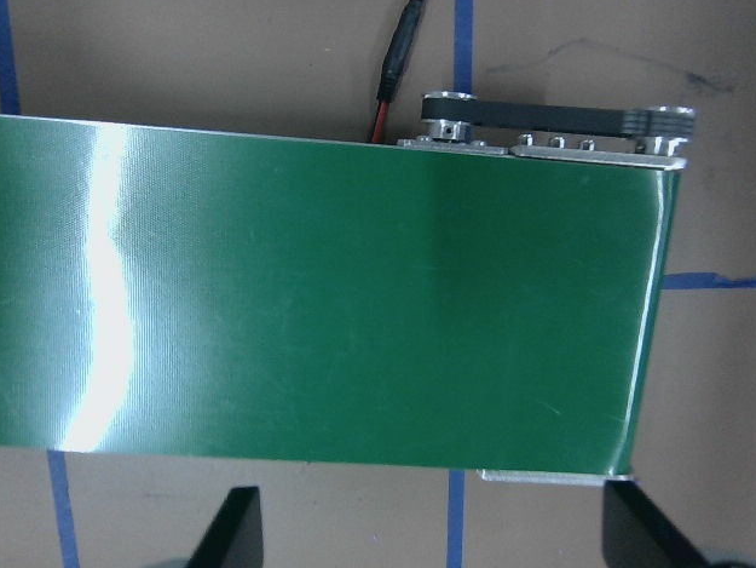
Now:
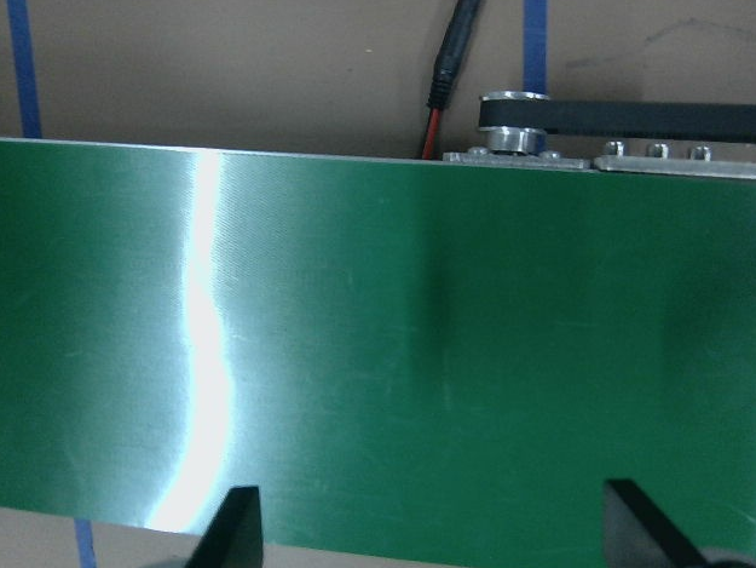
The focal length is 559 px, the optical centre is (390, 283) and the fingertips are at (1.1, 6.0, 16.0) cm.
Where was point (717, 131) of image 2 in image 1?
[599, 129]
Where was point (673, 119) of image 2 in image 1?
[568, 119]
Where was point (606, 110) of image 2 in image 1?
[520, 110]
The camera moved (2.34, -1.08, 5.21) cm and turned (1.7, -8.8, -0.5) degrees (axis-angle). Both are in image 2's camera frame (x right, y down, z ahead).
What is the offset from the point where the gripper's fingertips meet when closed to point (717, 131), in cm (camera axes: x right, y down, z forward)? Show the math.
Match in image 1: (599, 129)
Lens distortion: small, but the shift is too small to rely on once the turn is undone
Depth by eye ≈ 19.0 cm
Right of the camera = (x − centre x) × depth ÷ focal length = (717 − 390) × 19.0 ÷ 559 = 11.1 cm
Down from the camera = (y − centre y) × depth ÷ focal length = (131 − 283) × 19.0 ÷ 559 = -5.2 cm
From the fingertips = (right, down, depth) − fingertips = (11.1, -5.2, 19.0) − (1.1, 6.0, 16.0) = (10.0, -11.2, 3.0) cm
Between the fingers? no
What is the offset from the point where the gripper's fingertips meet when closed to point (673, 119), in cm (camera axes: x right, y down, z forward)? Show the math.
Match in image 1: (568, 119)
Lens distortion: small
With the camera's turn undone = (568, 119) rotated by (-1.7, 8.8, 0.5) degrees = (668, 129)
Shift in y = 129 − 119 = 10 px
Pixels from centre = 129 − 283 = -154 px
Depth = (focal length × move down − pixels from centre × move ahead) ÷ shift = (559 × (-1.08) − (-154) × 5.21) ÷ 10 = (-603.72 − (-802.34)) ÷ 10 = 198.62 ÷ 10 = 19.9 cm
Right of the camera = (x − centre x) × depth ÷ focal length = (673 − 390) × 19.9 ÷ 559 = 10.1 cm
Down from the camera = (y − centre y) × depth ÷ focal length = (119 − 283) × 19.9 ÷ 559 = -5.8 cm
From the fingertips = (right, down, depth) − fingertips = (10.1, -5.8, 19.9) − (1.1, 6.0, 16.0) = (9.0, -11.8, 3.9) cm
Between the fingers? no
